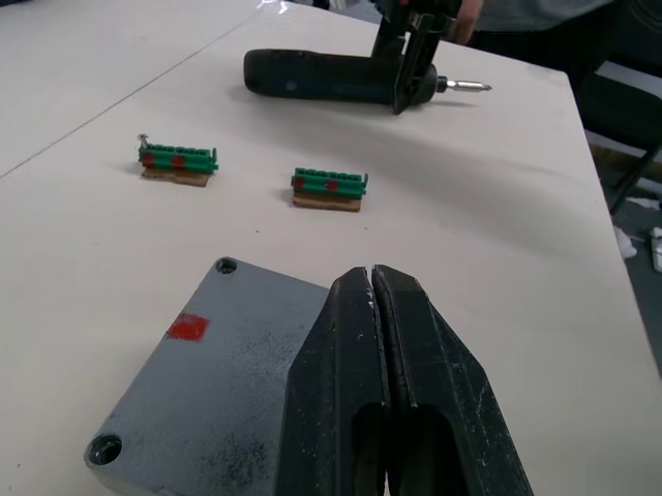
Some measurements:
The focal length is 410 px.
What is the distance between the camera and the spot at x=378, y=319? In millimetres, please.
72 mm
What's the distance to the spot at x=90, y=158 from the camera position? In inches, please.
10.9 in
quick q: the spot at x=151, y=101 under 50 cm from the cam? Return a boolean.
True
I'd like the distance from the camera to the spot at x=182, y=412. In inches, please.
4.5 in
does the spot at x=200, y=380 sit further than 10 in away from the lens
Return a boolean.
False
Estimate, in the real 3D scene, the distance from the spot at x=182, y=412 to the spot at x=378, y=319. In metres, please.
0.075 m
